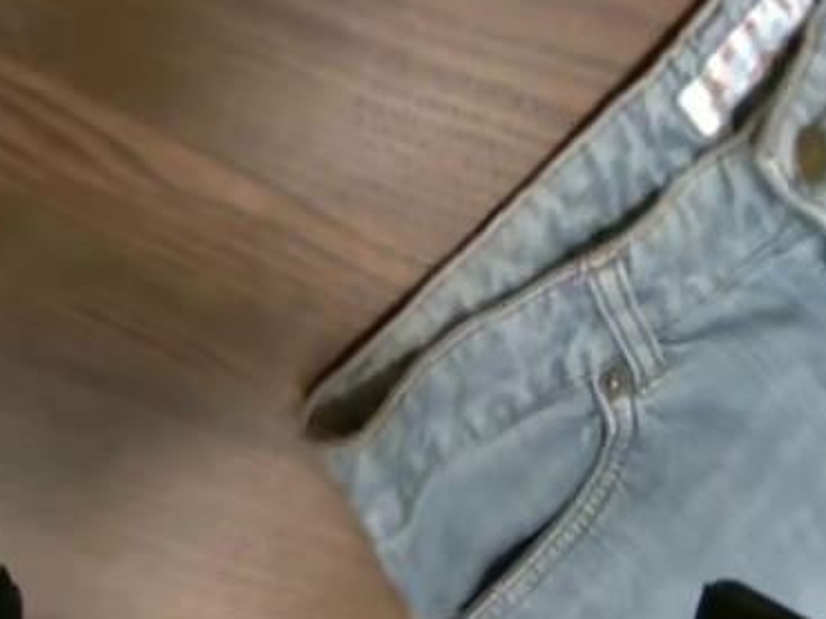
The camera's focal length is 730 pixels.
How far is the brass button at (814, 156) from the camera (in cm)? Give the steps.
Physical size: about 2.0 cm
Opposite edges: (814, 124), (814, 184)
Size in pixels = 184 - 124 = 60 px
Distance = focal length * physical size / size in pixels = 730 * 2.0 / 60 = 24.3 cm
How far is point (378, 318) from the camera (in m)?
0.23
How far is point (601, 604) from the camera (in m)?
0.28
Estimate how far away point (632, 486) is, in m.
0.27
